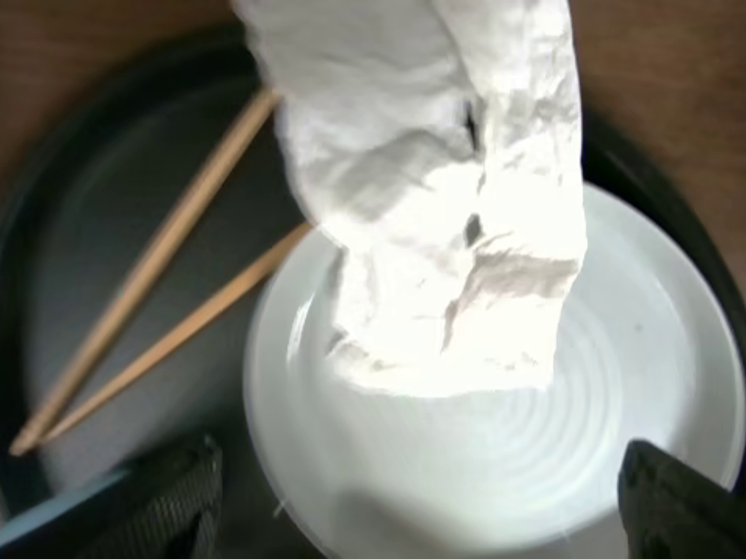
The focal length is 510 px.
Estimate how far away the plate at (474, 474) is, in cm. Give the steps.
Real size ≈ 19.1 cm
Edge pixels: (252, 431), (736, 349)
Size in the image = sqrt((736 - 252)^2 + (431 - 349)^2) = 491 px
Distance from the camera = focal length * real size / size in the image = 510 * 19.1 / 491 = 19.8 cm
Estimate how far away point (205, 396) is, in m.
0.24
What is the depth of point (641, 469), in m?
0.09
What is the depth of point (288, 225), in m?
0.21
